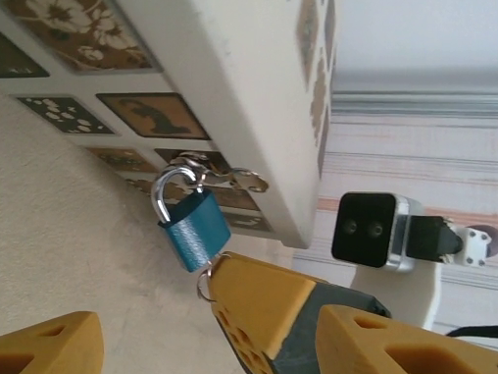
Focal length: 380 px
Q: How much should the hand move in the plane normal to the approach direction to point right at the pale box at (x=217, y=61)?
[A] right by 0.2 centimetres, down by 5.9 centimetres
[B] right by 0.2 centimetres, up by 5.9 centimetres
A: [B] right by 0.2 centimetres, up by 5.9 centimetres
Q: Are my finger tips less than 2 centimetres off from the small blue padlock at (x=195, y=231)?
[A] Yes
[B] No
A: [B] No
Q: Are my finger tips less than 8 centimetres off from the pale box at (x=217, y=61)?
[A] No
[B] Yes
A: [B] Yes
